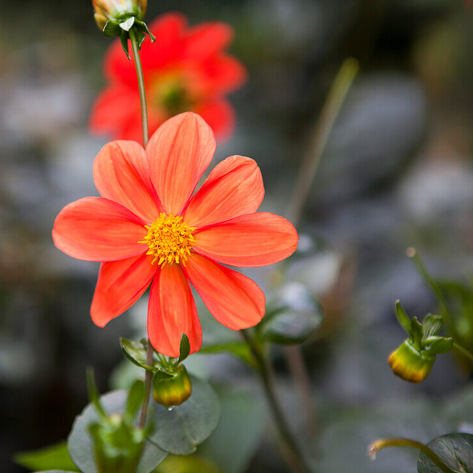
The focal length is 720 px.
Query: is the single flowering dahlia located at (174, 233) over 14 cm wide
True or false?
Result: False
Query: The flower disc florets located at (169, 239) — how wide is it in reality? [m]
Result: 0.019 m
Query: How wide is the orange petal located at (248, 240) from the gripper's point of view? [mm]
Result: 16 mm
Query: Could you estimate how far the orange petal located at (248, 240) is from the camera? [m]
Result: 0.225 m
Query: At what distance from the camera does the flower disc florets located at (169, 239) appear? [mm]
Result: 231 mm
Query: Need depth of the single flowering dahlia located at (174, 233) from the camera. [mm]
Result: 231 mm
